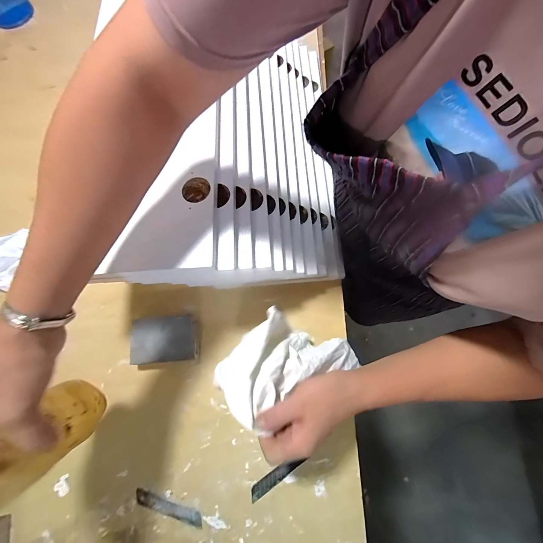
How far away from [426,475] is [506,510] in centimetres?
30.7

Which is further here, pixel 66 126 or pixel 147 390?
pixel 147 390

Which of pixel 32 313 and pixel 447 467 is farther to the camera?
pixel 447 467

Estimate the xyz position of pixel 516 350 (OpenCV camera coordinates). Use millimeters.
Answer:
(258, 83, 288)

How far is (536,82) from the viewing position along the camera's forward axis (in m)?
0.146

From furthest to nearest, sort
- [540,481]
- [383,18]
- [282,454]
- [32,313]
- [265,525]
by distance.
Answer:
[540,481], [265,525], [282,454], [32,313], [383,18]

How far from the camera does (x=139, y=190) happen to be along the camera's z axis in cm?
23.5

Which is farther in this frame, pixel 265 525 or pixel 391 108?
pixel 265 525

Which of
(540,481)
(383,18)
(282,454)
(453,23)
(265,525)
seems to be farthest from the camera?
(540,481)

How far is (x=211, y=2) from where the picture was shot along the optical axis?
0.156 meters

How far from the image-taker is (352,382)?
0.293 meters

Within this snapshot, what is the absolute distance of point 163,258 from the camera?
318 millimetres

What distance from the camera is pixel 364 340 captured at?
4.093 ft

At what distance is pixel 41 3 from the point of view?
764mm

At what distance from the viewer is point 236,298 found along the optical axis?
0.455m

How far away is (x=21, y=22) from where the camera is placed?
75.5 centimetres

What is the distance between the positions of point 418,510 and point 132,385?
1.254m

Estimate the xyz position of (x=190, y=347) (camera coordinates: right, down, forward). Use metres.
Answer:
(-0.124, 0.116, 0.417)

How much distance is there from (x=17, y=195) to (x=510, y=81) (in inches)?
29.80

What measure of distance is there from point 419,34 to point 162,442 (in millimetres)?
523

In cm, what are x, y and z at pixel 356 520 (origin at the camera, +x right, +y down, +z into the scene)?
(11.1, 32.5, 35.7)

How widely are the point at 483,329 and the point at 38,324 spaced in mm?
449

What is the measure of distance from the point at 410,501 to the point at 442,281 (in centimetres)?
127.4
